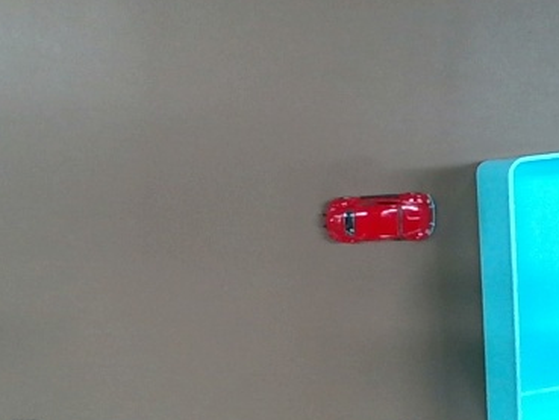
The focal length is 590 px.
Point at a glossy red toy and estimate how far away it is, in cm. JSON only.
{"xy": [355, 220], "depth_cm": 58.4}
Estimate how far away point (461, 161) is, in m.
0.60
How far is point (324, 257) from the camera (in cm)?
61.5
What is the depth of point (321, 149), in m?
0.60
